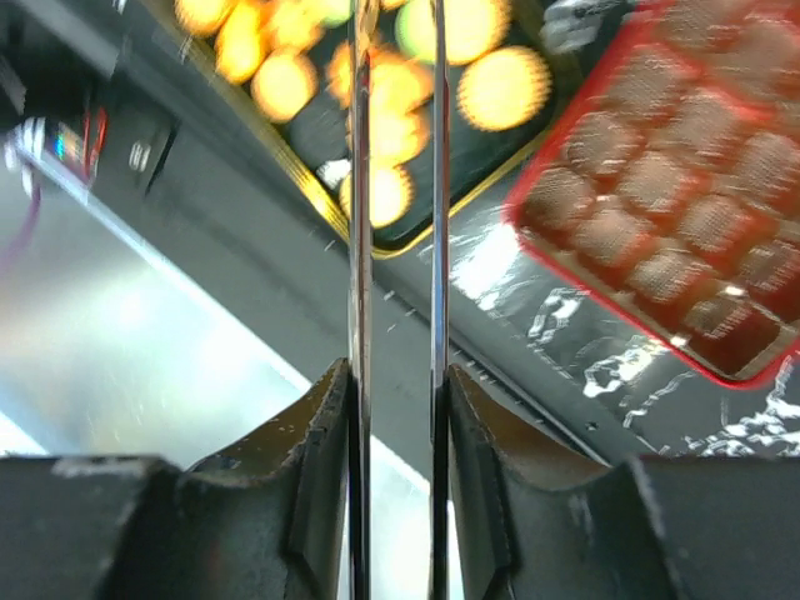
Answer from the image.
To get the red gridded tin at pixel 656,199 out of the picture by the longest sideways route, do I slide it left or right?
Answer: Left.
If the red gridded tin at pixel 656,199 were pushed directly away from the centre of the photo, which way would it move in the image, left or right?
Answer: Right.
